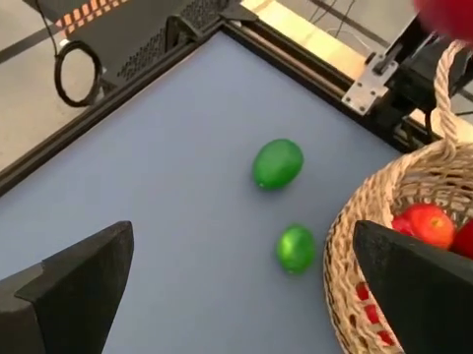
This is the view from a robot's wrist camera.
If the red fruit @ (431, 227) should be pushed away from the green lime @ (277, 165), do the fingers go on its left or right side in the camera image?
left

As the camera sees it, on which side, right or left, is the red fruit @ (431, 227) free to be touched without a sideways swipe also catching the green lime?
right

